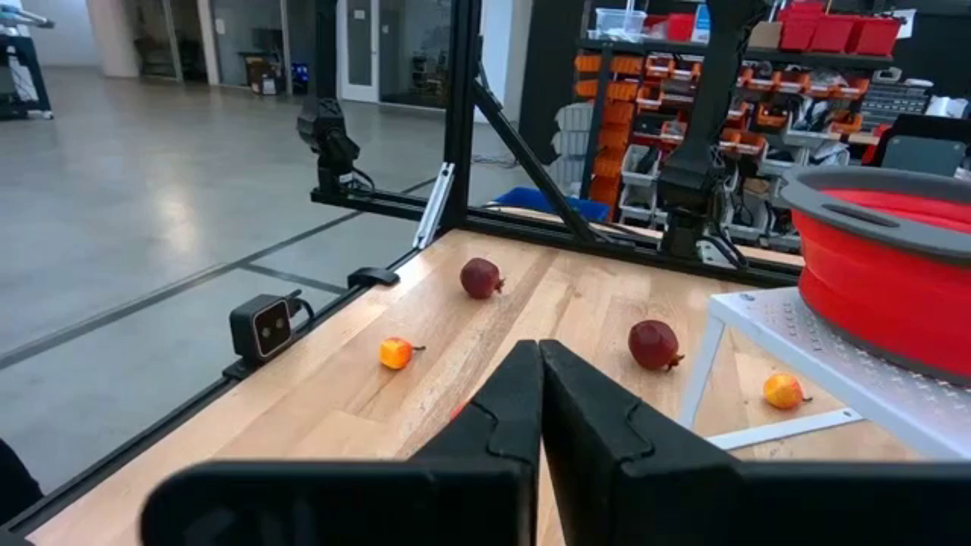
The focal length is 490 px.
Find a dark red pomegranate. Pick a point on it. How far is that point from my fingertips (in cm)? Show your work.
Where the fingertips would meet: pixel (535, 361), depth ≈ 10.9 cm
Dark red pomegranate: pixel (480, 272), depth ≈ 58.9 cm
Forward = object depth - fingertip depth = 58.9 - 10.9 = 48.0 cm
Right of the fingertips ≈ -2.0 cm
Down from the fingertips ≈ -2.5 cm
Total distance = √(forward² + right² + down²) = √(48.0² + (-2.0)² + (-2.5)²) = 48.1 cm
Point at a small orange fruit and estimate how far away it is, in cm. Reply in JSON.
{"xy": [780, 389], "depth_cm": 44.0}
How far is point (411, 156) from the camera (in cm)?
443.8
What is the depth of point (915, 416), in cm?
22.3
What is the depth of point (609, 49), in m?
2.643
